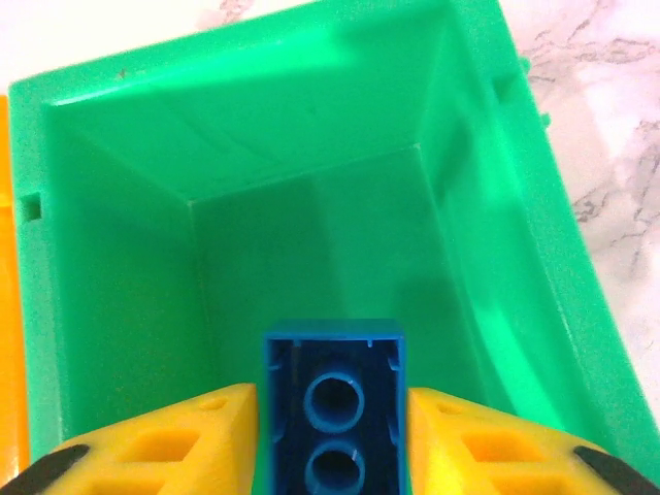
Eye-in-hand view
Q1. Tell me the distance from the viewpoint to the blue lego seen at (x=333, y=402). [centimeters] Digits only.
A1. 9.7

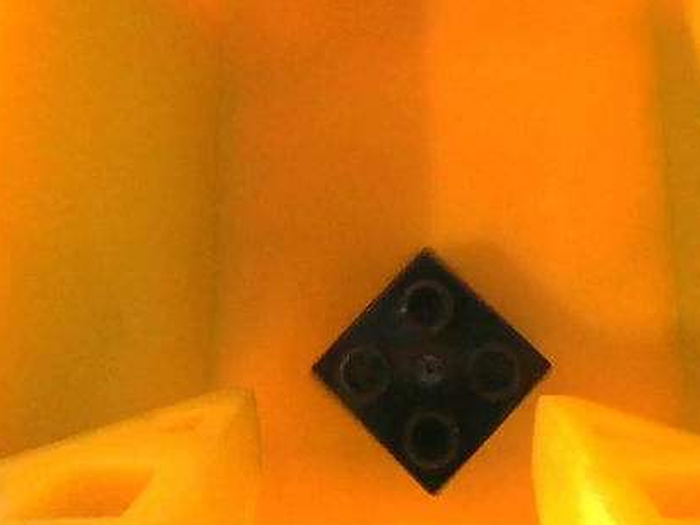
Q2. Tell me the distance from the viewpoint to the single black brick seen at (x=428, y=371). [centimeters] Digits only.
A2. 12.3

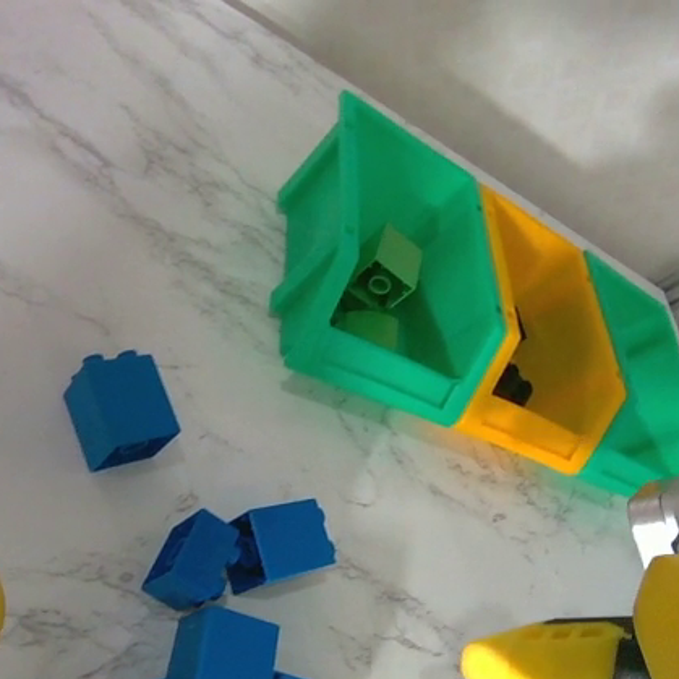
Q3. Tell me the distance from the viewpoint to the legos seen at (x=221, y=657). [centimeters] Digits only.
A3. 23.9

